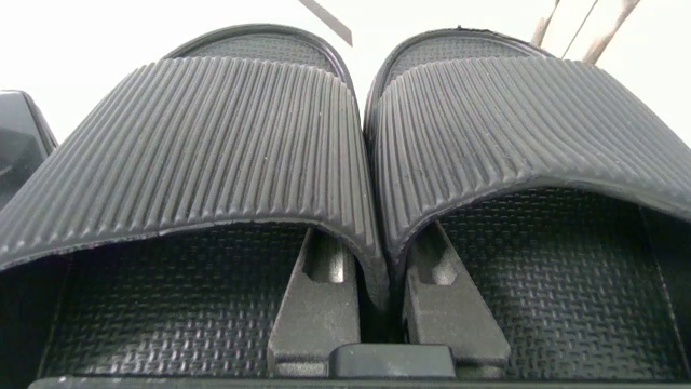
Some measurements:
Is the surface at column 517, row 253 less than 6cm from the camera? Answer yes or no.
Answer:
No
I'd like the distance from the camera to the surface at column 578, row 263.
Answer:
11.5cm
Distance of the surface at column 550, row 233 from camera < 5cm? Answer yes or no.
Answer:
No
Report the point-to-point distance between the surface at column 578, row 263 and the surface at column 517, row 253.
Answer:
1.9cm
